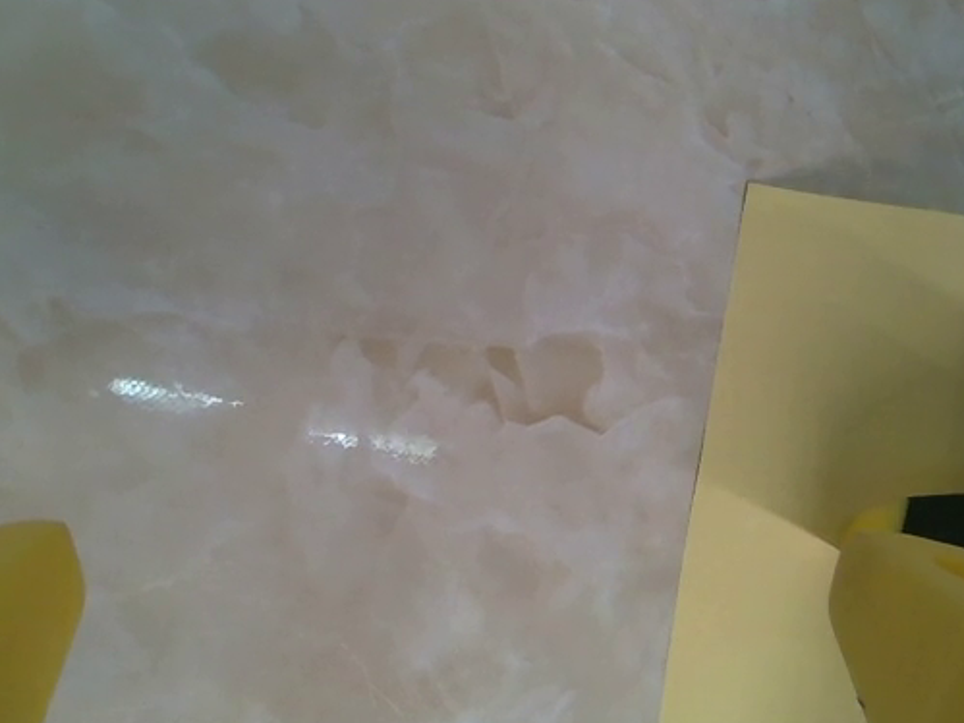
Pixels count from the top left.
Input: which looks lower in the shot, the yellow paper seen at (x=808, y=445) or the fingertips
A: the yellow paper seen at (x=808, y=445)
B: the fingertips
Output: B
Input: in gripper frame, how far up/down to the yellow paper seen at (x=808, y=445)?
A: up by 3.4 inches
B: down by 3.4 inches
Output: B
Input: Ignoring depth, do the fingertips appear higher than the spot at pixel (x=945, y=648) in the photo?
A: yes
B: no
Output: A
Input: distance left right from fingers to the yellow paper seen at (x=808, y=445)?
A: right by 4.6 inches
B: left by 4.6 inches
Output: A
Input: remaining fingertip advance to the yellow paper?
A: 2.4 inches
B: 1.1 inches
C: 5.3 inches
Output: C
